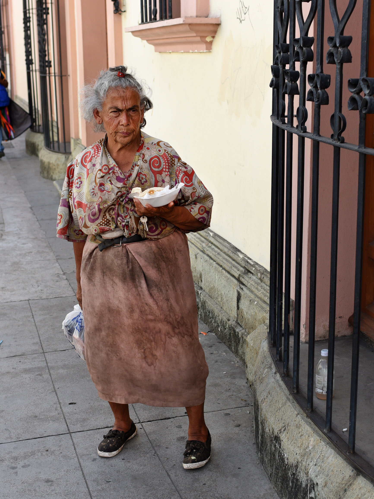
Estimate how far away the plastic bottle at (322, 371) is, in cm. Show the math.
Edges: (322, 349), (320, 399)
Physical size ~ 23.0 cm
Size in pixels = sqrt((322 - 320)**2 + (399 - 349)**2) = 50 px
Focal length ~ 660 px
Depth = focal length * physical size / size in pixels = 660 * 23.0 / 50 = 303.6 cm
